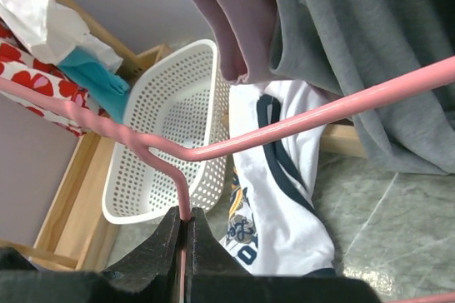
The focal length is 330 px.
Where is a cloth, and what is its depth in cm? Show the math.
Position in the image: (107, 87)
Opposite edges: (90, 93), (110, 72)
Span in pixels = √((110 - 90)² + (93 - 72)²) = 29 px
Real span ≈ 5.8 cm
Depth = focal length · real span / span in pixels = 330 · 5.8 / 29 = 66.0 cm
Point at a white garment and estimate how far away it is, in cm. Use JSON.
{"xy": [50, 29], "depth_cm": 44.9}
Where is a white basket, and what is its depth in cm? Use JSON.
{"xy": [179, 98], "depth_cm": 73.0}
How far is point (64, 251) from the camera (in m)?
0.762
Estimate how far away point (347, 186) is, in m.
0.411
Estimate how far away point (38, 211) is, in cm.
80.7
